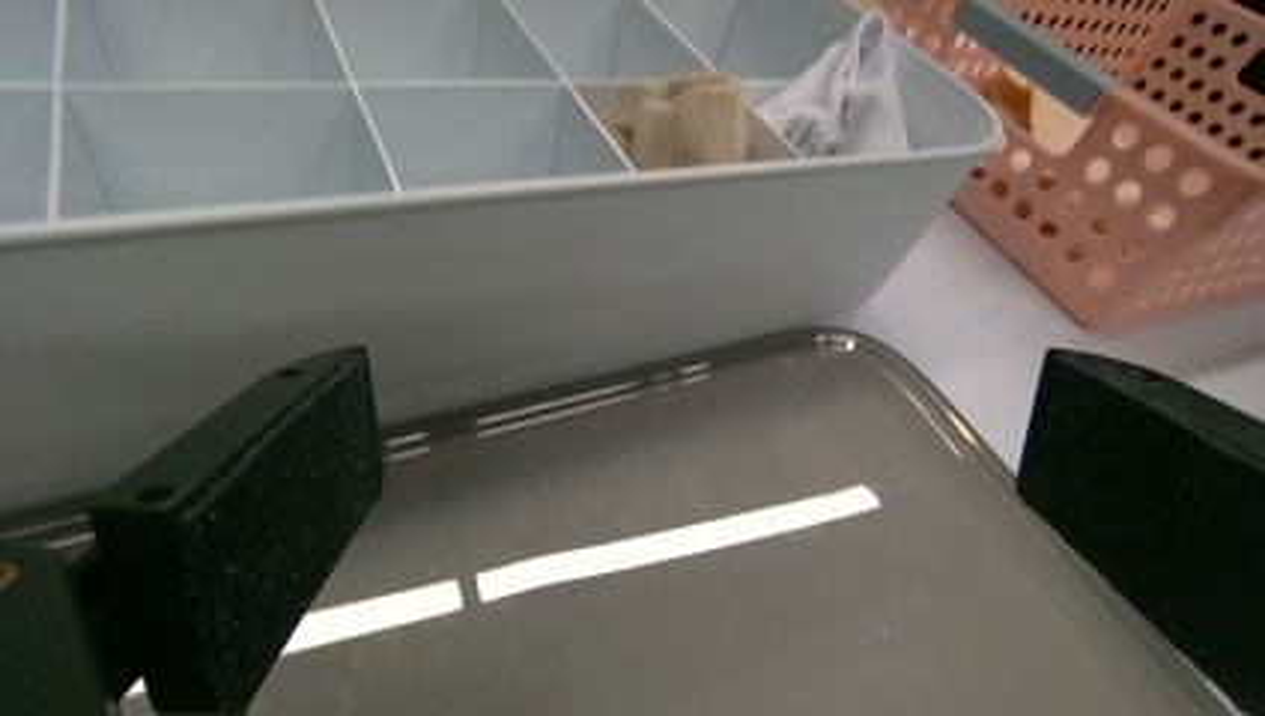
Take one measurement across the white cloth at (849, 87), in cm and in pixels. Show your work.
Physical size ≈ 4.3 cm
Edge pixels: (772, 100), (893, 81)
Size in pixels = sqrt((893 - 772)^2 + (100 - 81)^2) = 122 px
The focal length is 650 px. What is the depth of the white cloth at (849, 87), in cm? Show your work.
Depth = focal length * physical size / size in pixels = 650 * 4.3 / 122 = 22.9 cm
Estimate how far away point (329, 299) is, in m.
0.123
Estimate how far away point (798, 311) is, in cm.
21.5
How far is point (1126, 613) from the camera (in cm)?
17.8
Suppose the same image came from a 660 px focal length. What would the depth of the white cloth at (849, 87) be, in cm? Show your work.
Depth = focal length * physical size / size in pixels = 660 * 4.3 / 122 = 23.3 cm
